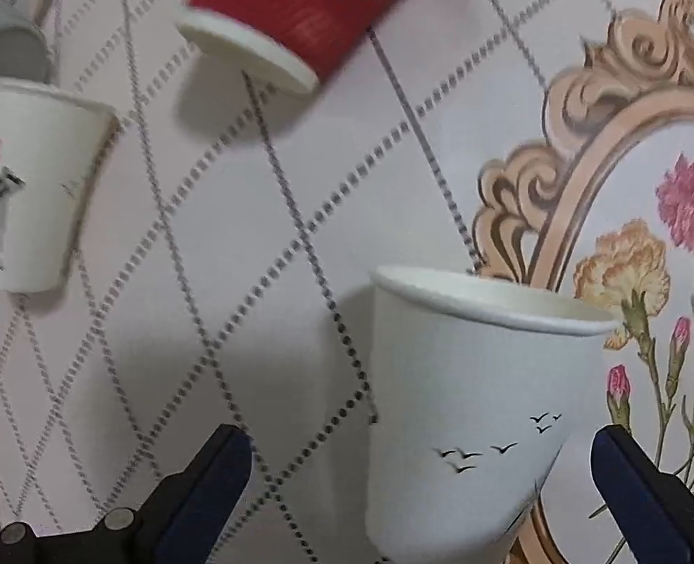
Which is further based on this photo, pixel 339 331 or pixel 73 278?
pixel 73 278

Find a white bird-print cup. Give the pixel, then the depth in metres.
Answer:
[472, 425], 0.093 metres

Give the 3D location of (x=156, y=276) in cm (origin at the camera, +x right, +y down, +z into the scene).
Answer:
(-8.7, -0.3, 18.3)

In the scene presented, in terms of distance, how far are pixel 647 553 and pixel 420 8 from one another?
0.210 meters

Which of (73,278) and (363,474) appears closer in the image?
(363,474)

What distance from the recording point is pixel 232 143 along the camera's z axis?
0.177m

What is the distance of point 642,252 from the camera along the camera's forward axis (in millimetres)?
145

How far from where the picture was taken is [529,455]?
0.314 feet

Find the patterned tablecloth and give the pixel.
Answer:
[289, 319]

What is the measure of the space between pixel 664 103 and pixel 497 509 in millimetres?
181

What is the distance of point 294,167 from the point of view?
0.563 feet

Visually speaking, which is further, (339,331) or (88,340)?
(88,340)

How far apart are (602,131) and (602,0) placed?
7.6cm

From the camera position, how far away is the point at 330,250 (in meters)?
0.168

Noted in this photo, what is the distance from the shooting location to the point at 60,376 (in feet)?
0.640

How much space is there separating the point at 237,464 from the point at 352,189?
109 millimetres

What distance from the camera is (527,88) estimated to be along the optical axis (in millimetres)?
155

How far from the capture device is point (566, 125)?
15.2cm

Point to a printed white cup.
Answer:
(31, 185)

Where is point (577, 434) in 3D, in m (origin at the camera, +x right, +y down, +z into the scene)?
(0.092, 0.062, 0.149)
